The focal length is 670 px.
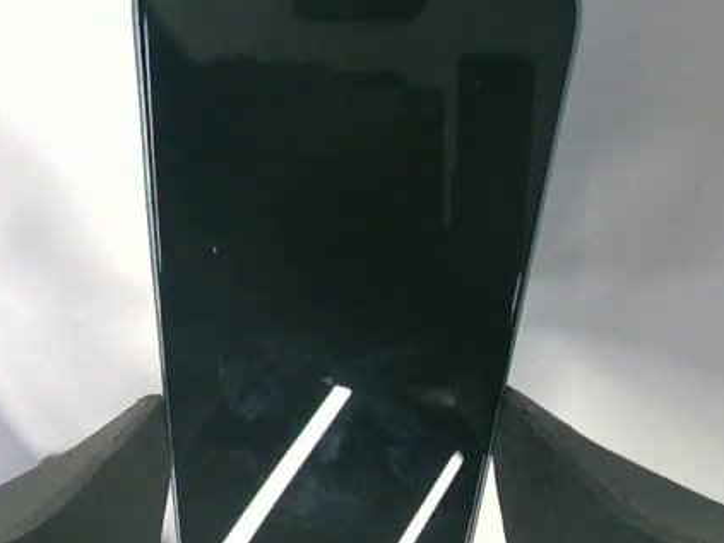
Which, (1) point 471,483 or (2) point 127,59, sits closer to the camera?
(1) point 471,483

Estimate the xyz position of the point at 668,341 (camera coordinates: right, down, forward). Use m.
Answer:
(0.063, 0.015, 0.138)

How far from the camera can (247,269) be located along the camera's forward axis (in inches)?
4.62

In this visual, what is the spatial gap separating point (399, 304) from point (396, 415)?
0.026 metres

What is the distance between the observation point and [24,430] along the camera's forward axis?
68.6cm

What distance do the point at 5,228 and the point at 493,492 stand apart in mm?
301

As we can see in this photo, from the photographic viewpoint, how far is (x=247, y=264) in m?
0.117

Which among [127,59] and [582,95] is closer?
[582,95]

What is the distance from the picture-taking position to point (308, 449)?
136mm

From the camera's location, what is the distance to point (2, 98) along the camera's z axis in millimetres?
278

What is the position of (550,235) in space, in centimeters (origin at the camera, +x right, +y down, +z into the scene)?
(4.0, -0.7, 14.4)

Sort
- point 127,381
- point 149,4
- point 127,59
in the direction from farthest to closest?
point 127,381
point 127,59
point 149,4

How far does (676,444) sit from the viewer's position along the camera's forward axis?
5.93 inches

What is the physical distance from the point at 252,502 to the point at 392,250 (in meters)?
0.067

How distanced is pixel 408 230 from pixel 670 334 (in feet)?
0.206

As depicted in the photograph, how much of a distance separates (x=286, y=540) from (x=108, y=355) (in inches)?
10.02

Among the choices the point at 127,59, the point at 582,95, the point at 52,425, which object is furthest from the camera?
the point at 52,425

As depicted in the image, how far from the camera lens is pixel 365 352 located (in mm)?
125

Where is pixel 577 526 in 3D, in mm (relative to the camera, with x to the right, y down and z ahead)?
(30, 35, 91)

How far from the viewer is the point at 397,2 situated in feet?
0.325

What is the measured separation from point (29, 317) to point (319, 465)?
1.173ft

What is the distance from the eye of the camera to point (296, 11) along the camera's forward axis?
0.100m
